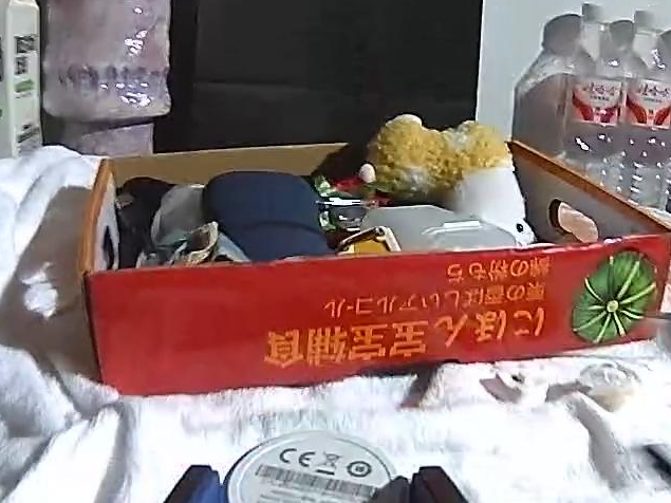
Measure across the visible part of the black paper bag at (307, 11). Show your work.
Actual size ≈ 24.6 cm
Edge pixels: (198, 5), (481, 22)
Apparent size = √((481 - 198)² + (22 - 5)²) = 284 px
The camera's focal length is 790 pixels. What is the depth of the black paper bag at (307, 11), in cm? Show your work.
Depth = focal length · actual size / apparent size = 790 · 24.6 / 284 = 68.4 cm
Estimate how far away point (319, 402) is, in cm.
39.6
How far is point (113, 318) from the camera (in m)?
0.364
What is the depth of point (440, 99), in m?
0.678
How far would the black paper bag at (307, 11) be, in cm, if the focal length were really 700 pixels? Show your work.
Depth = focal length · actual size / apparent size = 700 · 24.6 / 284 = 60.6 cm
